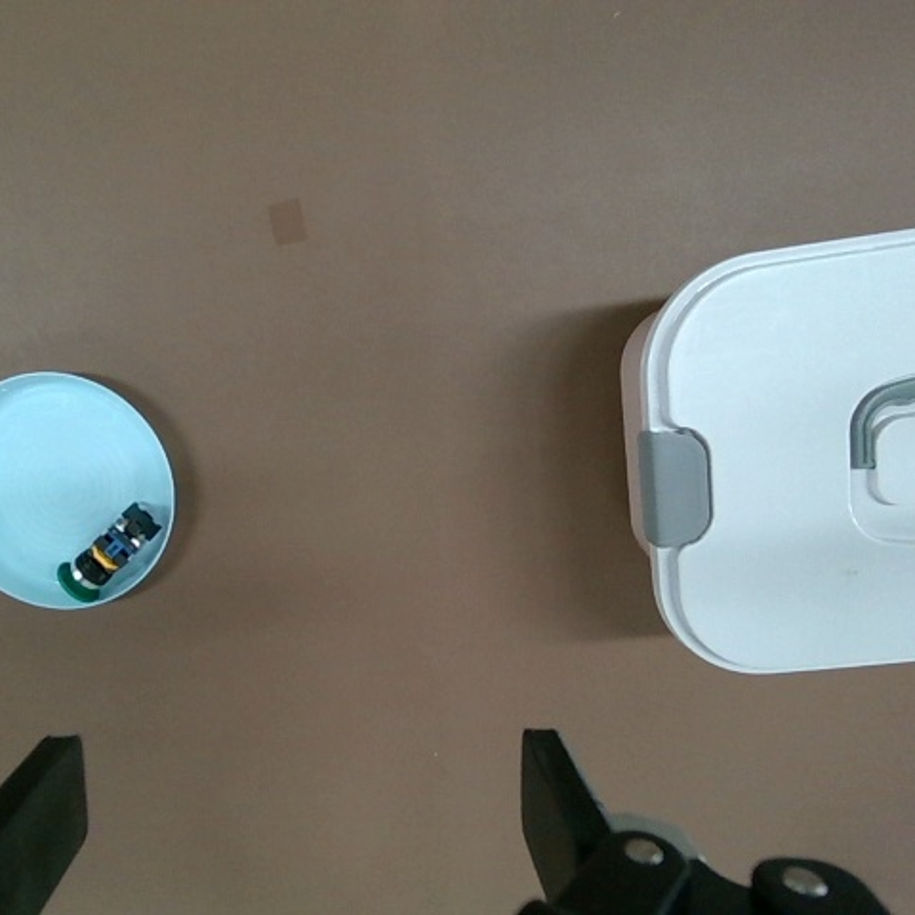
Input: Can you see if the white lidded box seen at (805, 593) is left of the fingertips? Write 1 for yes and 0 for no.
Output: 0
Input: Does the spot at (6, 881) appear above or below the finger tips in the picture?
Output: below
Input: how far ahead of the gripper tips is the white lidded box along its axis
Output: 24.0 cm
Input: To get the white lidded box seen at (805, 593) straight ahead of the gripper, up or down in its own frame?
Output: down
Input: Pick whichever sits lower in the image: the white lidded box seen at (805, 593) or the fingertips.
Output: the fingertips
